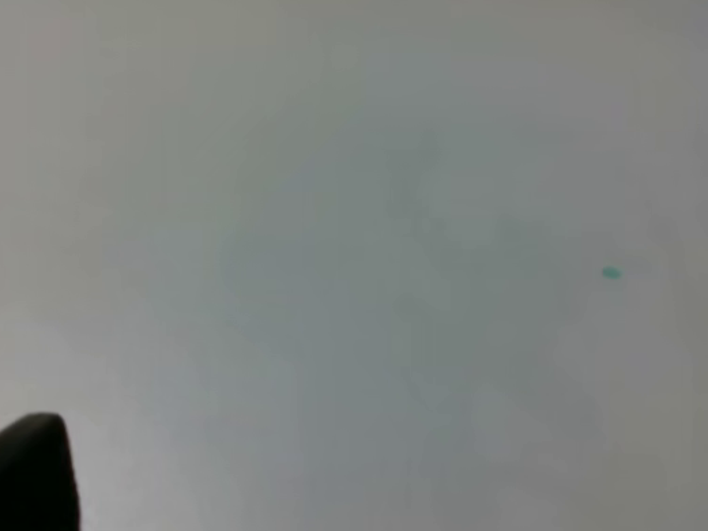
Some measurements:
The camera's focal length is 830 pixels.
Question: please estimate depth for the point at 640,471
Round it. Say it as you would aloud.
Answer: Thirty-six centimetres.

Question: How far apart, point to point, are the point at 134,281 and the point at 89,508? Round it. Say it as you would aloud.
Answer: Eleven centimetres.

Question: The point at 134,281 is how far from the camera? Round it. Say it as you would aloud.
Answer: Forty centimetres.

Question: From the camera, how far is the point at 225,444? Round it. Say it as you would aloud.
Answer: Thirty-six centimetres.

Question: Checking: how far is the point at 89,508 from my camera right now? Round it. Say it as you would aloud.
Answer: Thirty-five centimetres.

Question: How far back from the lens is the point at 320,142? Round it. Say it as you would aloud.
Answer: Forty-five centimetres.

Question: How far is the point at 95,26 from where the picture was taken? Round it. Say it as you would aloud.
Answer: Forty-eight centimetres.

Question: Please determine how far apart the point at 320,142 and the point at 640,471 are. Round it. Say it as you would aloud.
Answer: Twenty-three centimetres.

